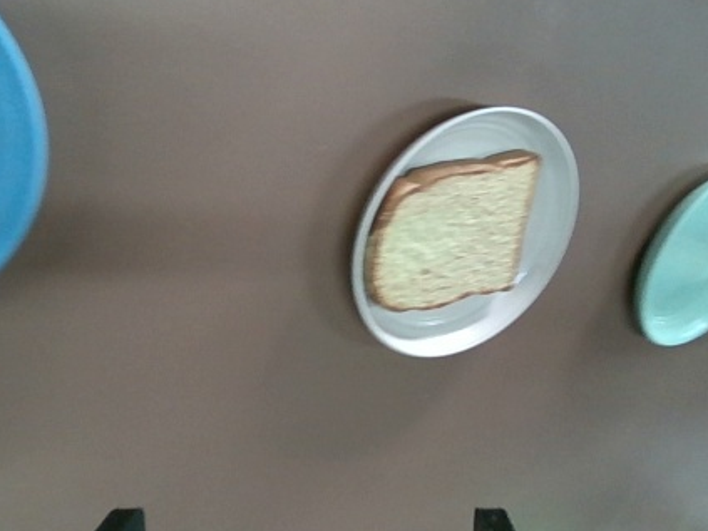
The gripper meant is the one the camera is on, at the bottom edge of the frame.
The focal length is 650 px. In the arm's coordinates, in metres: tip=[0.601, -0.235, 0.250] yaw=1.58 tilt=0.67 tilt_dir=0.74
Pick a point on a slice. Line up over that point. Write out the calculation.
Slice: pixel (449, 230)
Spot straight below the gripper: (112, 179)
Offset right in the picture ≈ 0.215 m
Offset up in the picture ≈ -0.078 m
Picture right, in the arm's axes = (cos(yaw), sin(yaw)) = (cos(1.58), sin(1.58)) = (-0.009, 1.000)
Picture up, in the arm's axes = (-sin(yaw), cos(yaw)) = (-1.000, -0.009)
Move = offset right × picture right + offset up × picture up = 0.215 × (-0.009, 1.000) + (-0.078) × (-1.000, -0.009) = (0.076, 0.216) m
Goal = tip + move = (0.601, -0.235) + (0.076, 0.216) = (0.677, -0.019) m
Distance to move = √(0.076² + 0.216²) = 0.229 m
Lined up before moving (within 0.02 m)? 0.229 ≥ 0.02, so no
